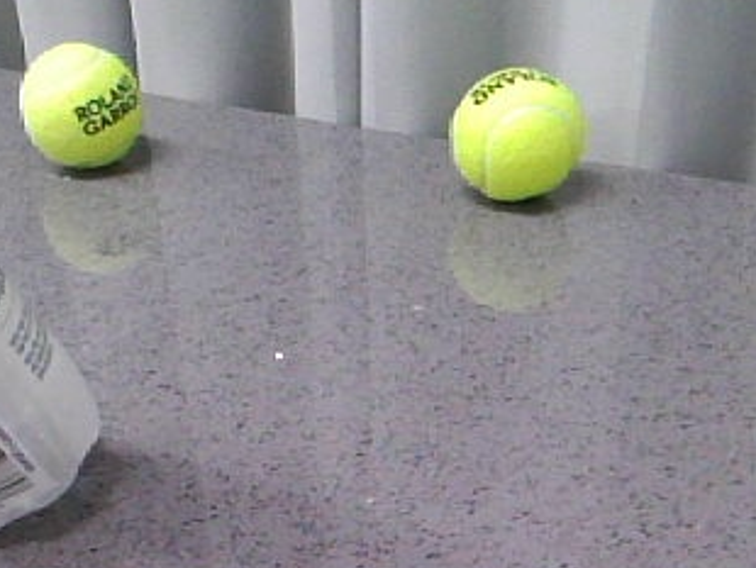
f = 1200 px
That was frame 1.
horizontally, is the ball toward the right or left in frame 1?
right
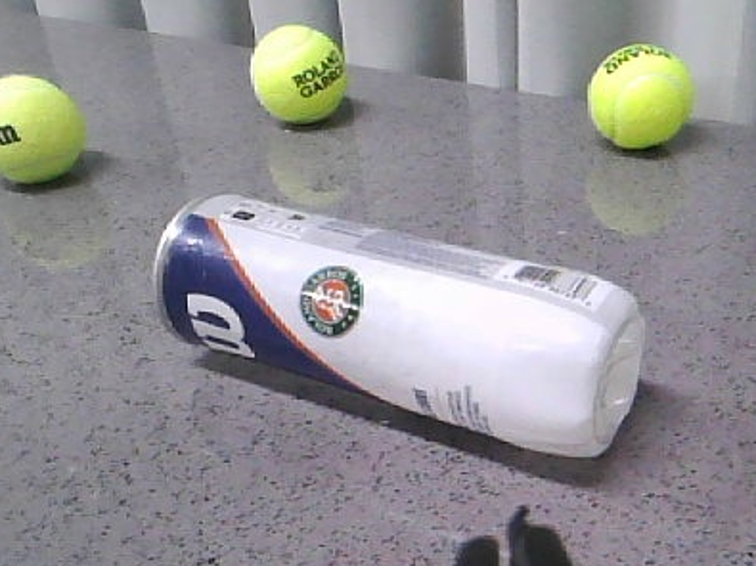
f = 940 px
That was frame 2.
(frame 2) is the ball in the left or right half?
right
